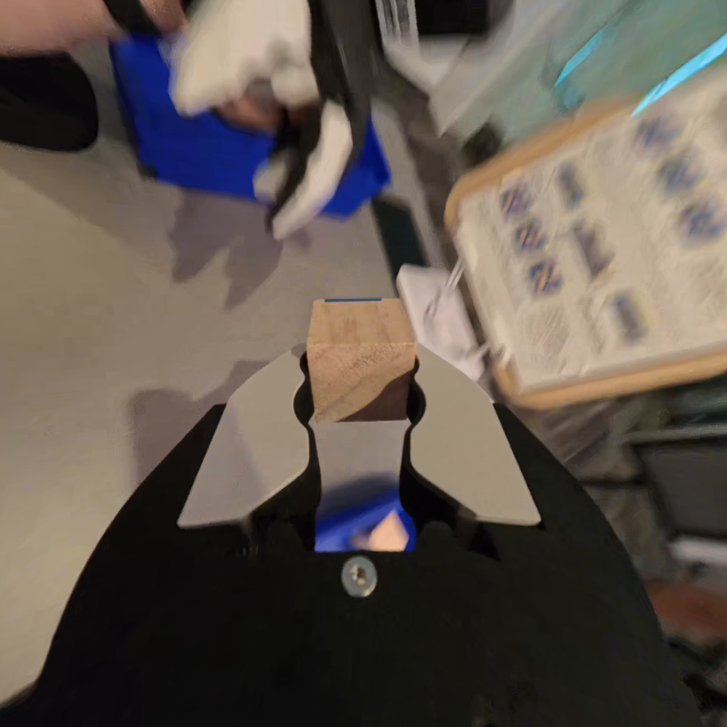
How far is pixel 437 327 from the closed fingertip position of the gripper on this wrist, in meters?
0.427

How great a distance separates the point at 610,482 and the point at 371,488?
0.738 meters

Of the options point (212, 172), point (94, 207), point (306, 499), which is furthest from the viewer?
point (212, 172)

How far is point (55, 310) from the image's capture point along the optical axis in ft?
0.822

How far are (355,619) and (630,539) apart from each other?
3636 millimetres

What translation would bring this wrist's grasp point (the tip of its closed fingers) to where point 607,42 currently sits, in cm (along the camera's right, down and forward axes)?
(234.9, -307.7, 278.8)

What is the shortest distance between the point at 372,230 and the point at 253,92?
0.356 meters

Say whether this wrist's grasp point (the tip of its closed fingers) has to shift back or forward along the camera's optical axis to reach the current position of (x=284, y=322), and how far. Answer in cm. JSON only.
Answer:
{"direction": "forward", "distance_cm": 23.1}

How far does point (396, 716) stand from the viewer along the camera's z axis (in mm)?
37

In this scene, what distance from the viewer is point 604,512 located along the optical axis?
7.886 ft

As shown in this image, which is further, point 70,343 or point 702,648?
point 702,648

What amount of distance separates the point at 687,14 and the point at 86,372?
5.278 metres

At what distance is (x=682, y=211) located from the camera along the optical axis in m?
0.324

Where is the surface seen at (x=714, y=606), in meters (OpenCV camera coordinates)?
(2.178, 1.509, 1.892)

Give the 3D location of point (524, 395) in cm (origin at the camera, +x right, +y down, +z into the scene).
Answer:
(20.4, 4.1, 38.6)

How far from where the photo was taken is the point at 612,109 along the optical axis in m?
0.359

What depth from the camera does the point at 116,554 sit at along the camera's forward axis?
0.186 ft

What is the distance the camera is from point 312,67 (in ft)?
0.588

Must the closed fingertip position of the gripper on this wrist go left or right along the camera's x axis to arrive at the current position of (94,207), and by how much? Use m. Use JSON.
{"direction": "left", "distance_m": 0.254}

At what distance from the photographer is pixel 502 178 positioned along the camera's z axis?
0.416 m

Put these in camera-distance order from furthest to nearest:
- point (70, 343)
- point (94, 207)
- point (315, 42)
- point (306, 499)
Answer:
point (94, 207)
point (70, 343)
point (315, 42)
point (306, 499)

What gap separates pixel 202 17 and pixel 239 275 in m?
0.259

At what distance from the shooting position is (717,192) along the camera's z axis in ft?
1.033

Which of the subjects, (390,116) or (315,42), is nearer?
(315,42)

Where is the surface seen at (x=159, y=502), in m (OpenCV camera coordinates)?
(-0.044, 0.030, 0.066)

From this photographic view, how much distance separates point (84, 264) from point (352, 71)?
0.272 m

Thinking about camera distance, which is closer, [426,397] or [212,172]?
[426,397]
